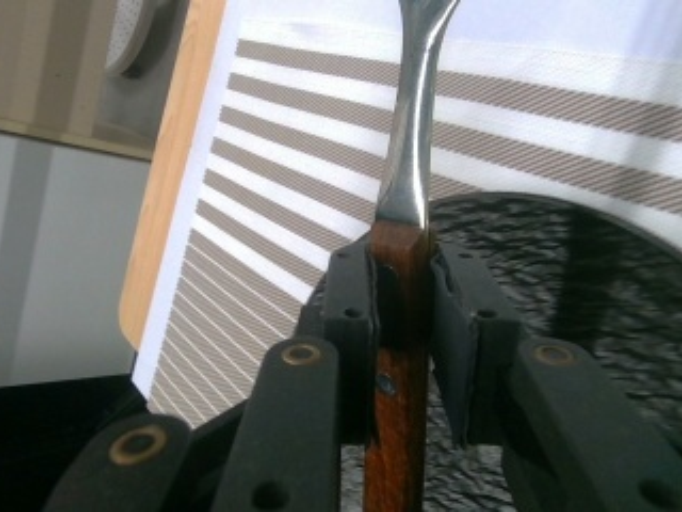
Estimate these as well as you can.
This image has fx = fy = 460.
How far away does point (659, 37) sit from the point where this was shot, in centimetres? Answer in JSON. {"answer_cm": 15.5}
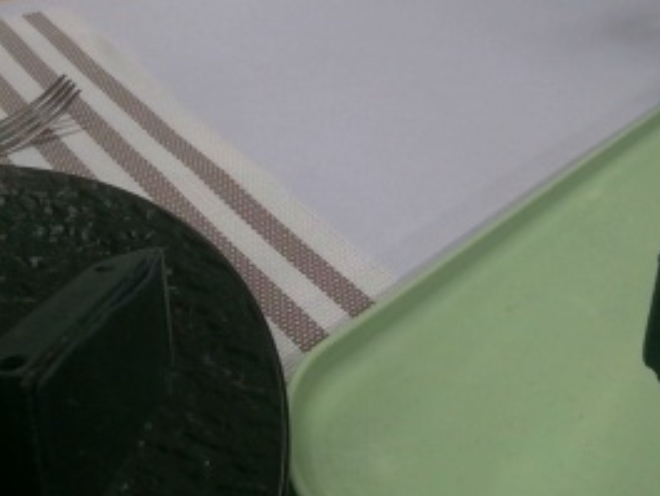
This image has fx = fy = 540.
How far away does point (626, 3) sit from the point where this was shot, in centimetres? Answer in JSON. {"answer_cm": 48.3}
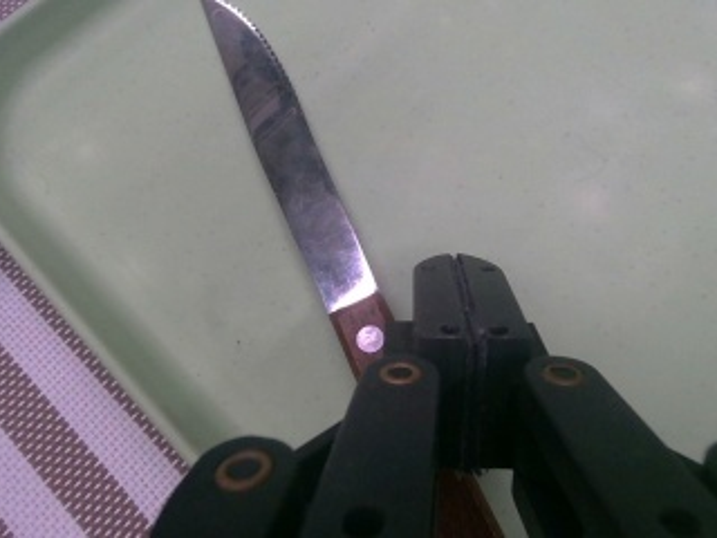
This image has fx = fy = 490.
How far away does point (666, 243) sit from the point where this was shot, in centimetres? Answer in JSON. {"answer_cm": 11.3}
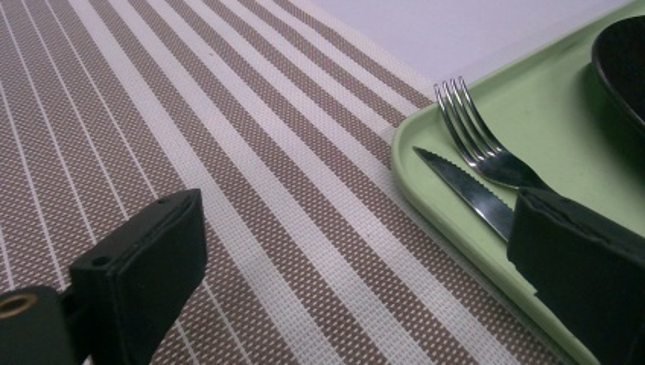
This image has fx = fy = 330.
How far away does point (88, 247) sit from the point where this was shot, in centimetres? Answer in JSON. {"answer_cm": 12.1}
